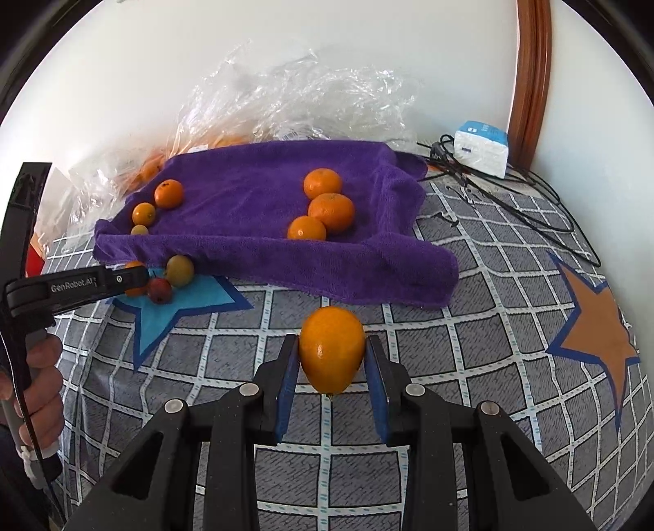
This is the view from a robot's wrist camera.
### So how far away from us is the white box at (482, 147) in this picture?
288 millimetres

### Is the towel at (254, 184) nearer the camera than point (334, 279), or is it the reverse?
Point (334, 279)

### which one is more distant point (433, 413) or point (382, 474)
Point (382, 474)

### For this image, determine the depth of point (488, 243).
206 millimetres

